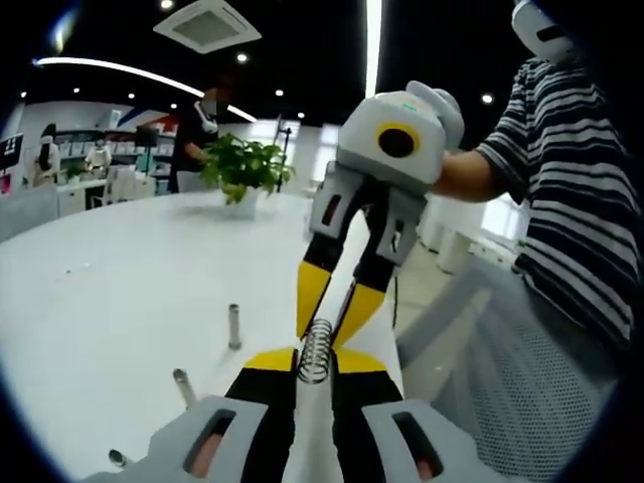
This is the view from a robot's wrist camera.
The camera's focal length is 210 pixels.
Between pixel 319,334 and pixel 419,382, the one that comes first in depth is pixel 319,334.
The distance from pixel 294,233 to pixel 269,112 is one hundred eighty-nine inches.
For pixel 269,112 versus pixel 280,227, the deeper object is pixel 269,112.
Going straight from pixel 319,334 to pixel 419,382 covers nine inches.
The vector from pixel 280,227 to pixel 252,391 has a length of twenty-eight inches.
From the lens, pixel 447,264 is about one hundred twenty-four inches away.
Pixel 294,233 is at a depth of twenty-eight inches.
